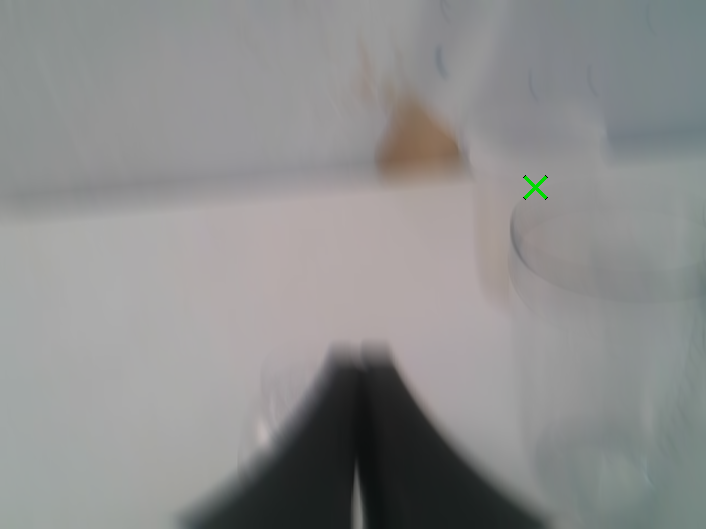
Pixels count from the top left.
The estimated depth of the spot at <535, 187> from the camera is 38.3 cm.
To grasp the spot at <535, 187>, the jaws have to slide right.
